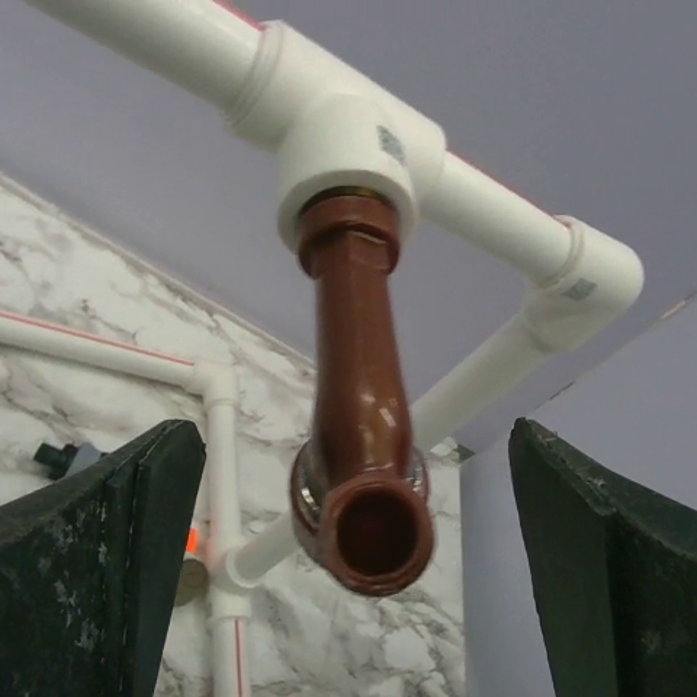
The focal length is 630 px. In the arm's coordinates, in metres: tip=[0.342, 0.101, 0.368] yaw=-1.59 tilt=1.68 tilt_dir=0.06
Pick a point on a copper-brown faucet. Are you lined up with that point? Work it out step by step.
Copper-brown faucet: at (365, 533)
Spot straight below the gripper: (353, 431)
Error right in the picture ≈ -0.006 m
Error up in the picture ≈ -0.036 m
Picture right, in the arm's axes = (cos(yaw), sin(yaw)) = (cos(-1.59), sin(-1.59)) = (-0.019, -1.000)
Picture up, in the arm's axes = (-sin(yaw), cos(yaw)) = (1.000, -0.019)
Move = error right × picture right + error up × picture up = -0.006 × (-0.019, -1.000) + (-0.036) × (1.000, -0.019) = (-0.036, 0.007) m
New position = tip + move = (0.342, 0.101) + (-0.036, 0.007) = (0.306, 0.108) m
Distance to move = √((-0.036)² + 0.007²) = 0.037 m
Lined up (within 0.02 m)? 0.037 ≥ 0.02, so no
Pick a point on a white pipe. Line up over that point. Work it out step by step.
White pipe: at (189, 39)
Spot straight below the gripper: (353, 431)
Error right in the picture ≈ -0.073 m
Error up in the picture ≈ 0.067 m
Picture right, in the arm's axes = (cos(yaw), sin(yaw)) = (cos(-1.59), sin(-1.59)) = (-0.019, -1.000)
Picture up, in the arm's axes = (-sin(yaw), cos(yaw)) = (1.000, -0.019)
Move = error right × picture right + error up × picture up = -0.073 × (-0.019, -1.000) + 0.067 × (1.000, -0.019) = (0.068, 0.072) m
New position = tip + move = (0.342, 0.101) + (0.068, 0.072) = (0.410, 0.173) m
Distance to move = √(0.068² + 0.072²) = 0.099 m
Lined up before moving (within 0.02 m)? 0.099 ≥ 0.02, so no
